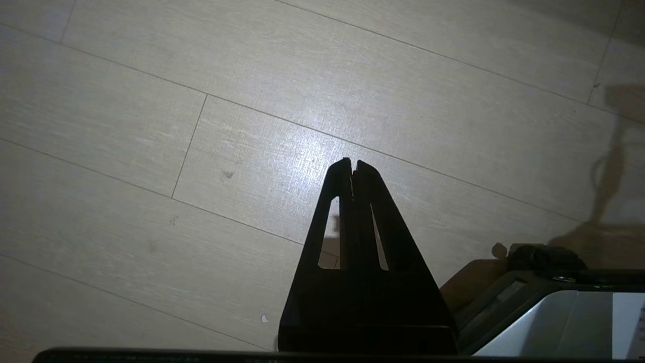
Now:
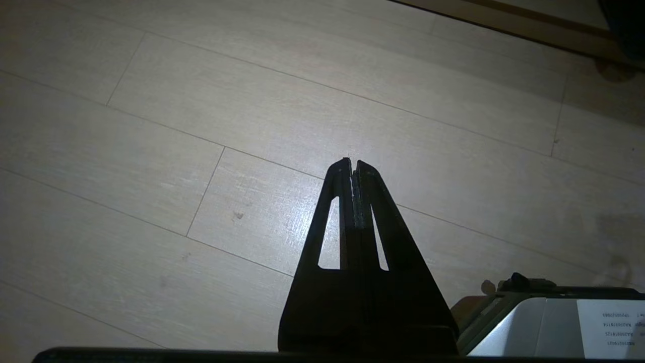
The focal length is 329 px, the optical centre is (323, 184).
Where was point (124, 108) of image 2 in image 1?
[84, 47]
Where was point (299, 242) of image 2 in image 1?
[296, 203]
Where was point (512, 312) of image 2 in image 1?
[536, 306]
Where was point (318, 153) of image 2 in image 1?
[315, 101]
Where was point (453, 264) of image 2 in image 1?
[463, 226]
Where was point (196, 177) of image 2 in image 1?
[177, 131]
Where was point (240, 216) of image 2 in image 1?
[229, 175]
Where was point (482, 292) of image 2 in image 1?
[493, 256]
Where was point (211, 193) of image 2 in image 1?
[196, 150]
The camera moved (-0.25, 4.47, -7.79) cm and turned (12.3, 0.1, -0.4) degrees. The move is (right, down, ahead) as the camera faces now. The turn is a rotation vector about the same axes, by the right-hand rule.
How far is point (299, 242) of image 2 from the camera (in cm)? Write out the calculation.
Match in image 1: (296, 203)
Lens distortion: small
Without the rotation = (296, 203) rotated by (-12.3, -0.1, 0.4) degrees = (294, 276)
Parallax in y = 276 - 242 = 34 px
Pixels from centre = 276 - 184 = 92 px
Depth = (focal length * move down - pixels from centre * move ahead) / parallax = (329 * 4.47 - 92 * (-7.79)) / 34 = (1470.63 - (-716.68)) / 34 = 2187.31 / 34 = 64.3 cm
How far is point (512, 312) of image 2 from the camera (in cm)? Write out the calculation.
Match in image 1: (536, 306)
Lens distortion: small
Without the rotation = (536, 306) rotated by (-12.3, -0.1, 0.4) degrees = (558, 396)
Parallax in y = 396 - 312 = 84 px
Pixels from centre = 396 - 184 = 212 px
Depth = (focal length * move down - pixels from centre * move ahead) / parallax = (329 * 4.47 - 212 * (-7.79)) / 84 = (1470.63 - (-1651.48)) / 84 = 3122.11 / 84 = 37.2 cm
